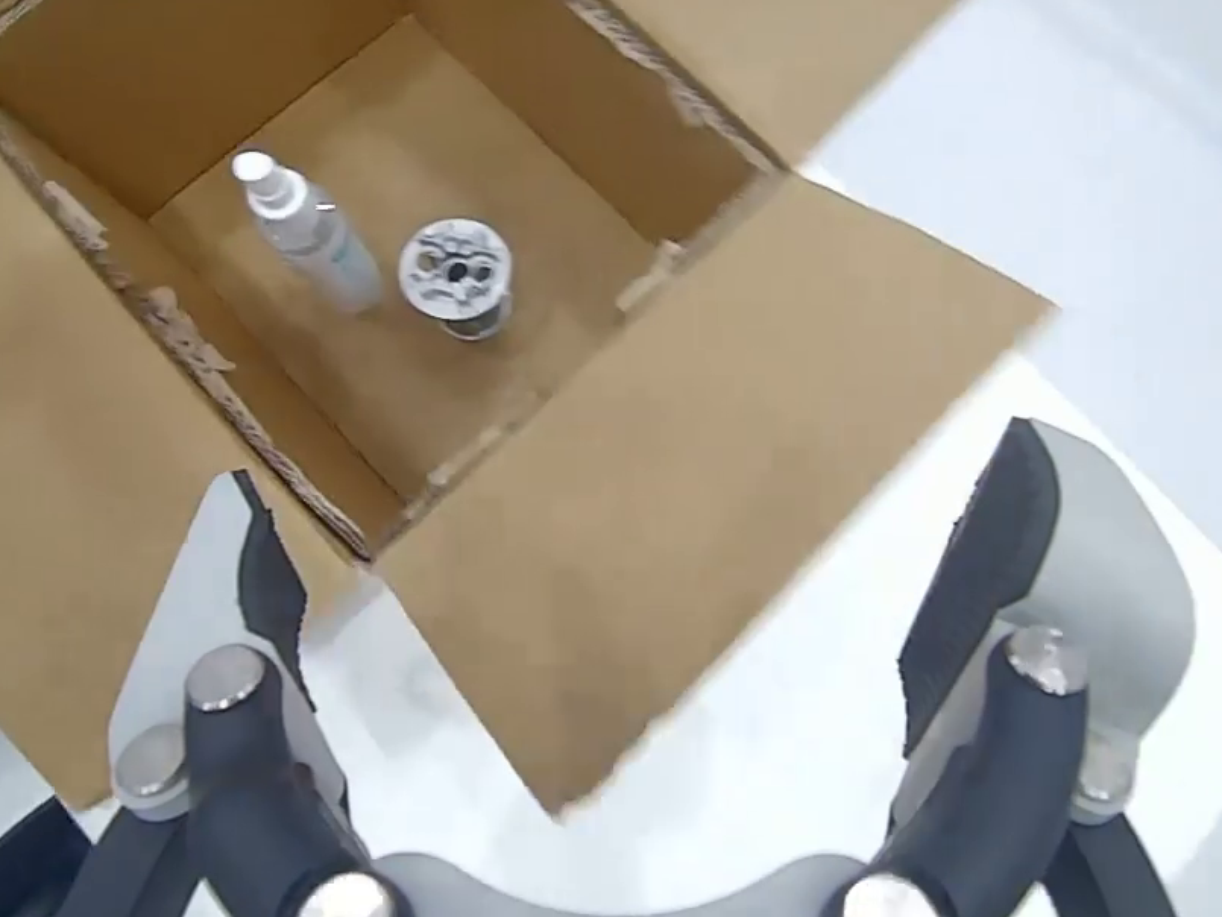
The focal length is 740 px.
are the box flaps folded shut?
no, they're open.
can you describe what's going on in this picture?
an open cardboard box sits on a white surface with a clear, white-topped bottle and a spool-like round object inside. two grey gripper fingers with dark pads are spread apart in the foreground, and nothing is held between them.
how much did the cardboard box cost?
i can't tell the box's price from a photo.
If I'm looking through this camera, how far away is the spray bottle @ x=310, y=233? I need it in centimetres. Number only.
34.8
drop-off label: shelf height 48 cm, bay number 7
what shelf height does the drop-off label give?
the label gives a shelf height of 48 cm.
